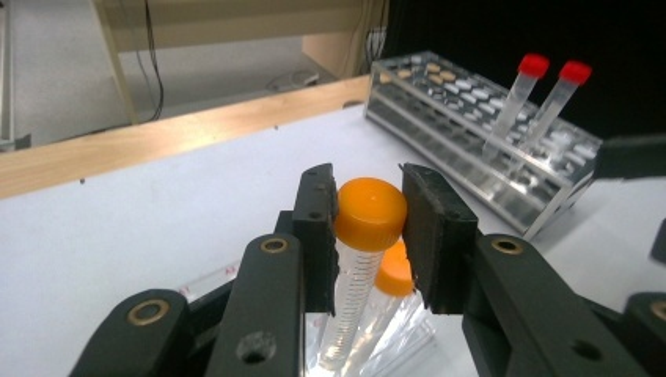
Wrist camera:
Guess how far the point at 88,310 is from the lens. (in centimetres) Roughly 22.3 cm.
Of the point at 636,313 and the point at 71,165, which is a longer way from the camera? The point at 71,165.
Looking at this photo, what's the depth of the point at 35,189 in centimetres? Roughly 31.9 cm.
